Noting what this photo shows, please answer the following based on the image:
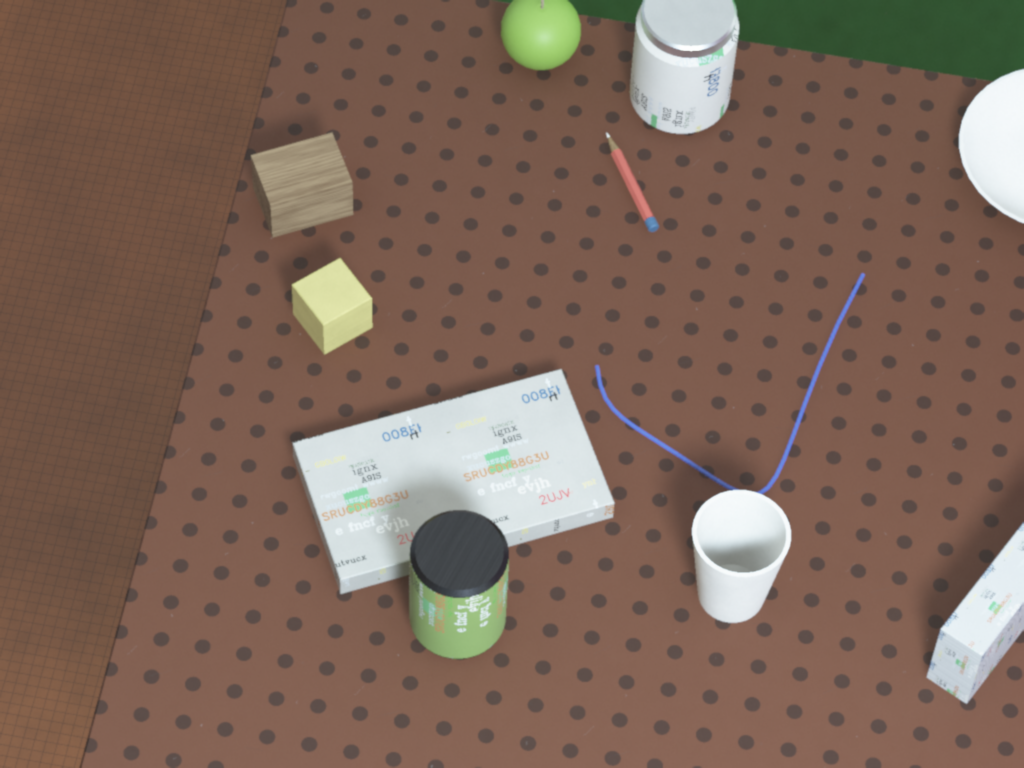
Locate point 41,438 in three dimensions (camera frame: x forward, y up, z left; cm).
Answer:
(381.2, -6.0, 51.9)

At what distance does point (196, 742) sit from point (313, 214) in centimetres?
47.4

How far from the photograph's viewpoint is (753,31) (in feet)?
11.36

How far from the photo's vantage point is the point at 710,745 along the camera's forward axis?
261.1 cm

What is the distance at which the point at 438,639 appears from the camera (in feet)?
8.58

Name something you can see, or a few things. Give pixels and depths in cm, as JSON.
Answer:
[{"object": "box", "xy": [450, 465], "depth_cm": 270.2}, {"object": "can", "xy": [458, 584], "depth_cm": 255.2}]

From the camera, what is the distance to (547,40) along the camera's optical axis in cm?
288.3

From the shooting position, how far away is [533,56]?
2891 millimetres

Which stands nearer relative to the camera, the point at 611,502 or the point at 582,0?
the point at 611,502

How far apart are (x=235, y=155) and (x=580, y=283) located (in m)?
1.26

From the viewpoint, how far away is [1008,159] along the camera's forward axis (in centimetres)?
289.1

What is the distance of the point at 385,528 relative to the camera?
2.67 m

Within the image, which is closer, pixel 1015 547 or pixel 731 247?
pixel 1015 547

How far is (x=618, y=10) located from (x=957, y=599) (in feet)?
3.24

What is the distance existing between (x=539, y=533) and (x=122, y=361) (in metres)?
1.27

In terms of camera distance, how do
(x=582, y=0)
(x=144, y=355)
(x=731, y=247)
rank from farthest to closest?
(x=144, y=355) → (x=582, y=0) → (x=731, y=247)

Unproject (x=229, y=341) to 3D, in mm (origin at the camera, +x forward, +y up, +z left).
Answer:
(2784, 34, 228)

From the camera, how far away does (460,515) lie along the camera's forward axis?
258.2cm
